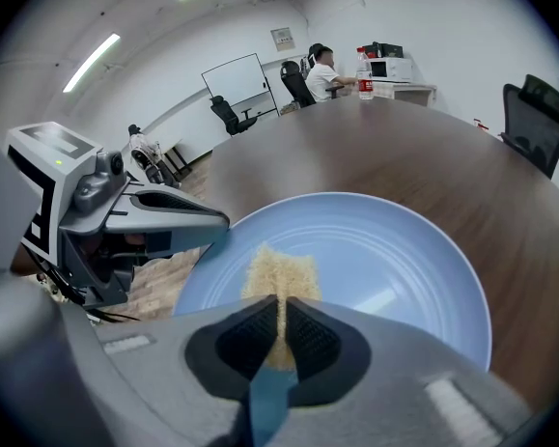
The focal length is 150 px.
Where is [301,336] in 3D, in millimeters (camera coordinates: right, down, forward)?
(15, 78, 85)

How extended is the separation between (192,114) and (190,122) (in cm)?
18.9

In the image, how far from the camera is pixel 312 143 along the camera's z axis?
302 mm

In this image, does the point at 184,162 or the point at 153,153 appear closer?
the point at 153,153

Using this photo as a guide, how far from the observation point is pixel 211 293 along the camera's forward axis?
0.447ft

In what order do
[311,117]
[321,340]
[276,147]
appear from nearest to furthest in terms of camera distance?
1. [321,340]
2. [276,147]
3. [311,117]

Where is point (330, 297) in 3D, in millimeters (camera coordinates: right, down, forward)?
(43, 63, 112)

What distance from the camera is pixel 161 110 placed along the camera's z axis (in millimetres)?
2318

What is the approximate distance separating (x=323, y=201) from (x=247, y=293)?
11.4cm

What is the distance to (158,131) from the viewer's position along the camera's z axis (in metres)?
2.559

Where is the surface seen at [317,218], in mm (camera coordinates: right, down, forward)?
(39, -5, 149)

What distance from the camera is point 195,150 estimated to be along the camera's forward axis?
10.342ft

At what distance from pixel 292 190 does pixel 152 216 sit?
0.178 meters

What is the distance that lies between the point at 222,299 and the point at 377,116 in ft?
1.822

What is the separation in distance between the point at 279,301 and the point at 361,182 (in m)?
0.180

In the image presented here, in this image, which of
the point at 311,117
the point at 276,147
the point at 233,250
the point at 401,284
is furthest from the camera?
the point at 311,117

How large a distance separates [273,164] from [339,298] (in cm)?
26.6

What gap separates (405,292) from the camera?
8.9 centimetres

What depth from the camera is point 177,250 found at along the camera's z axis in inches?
4.36

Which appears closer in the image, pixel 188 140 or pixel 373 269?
pixel 373 269

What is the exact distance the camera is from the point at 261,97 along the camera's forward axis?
9.449 feet

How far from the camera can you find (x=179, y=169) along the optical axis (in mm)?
3182
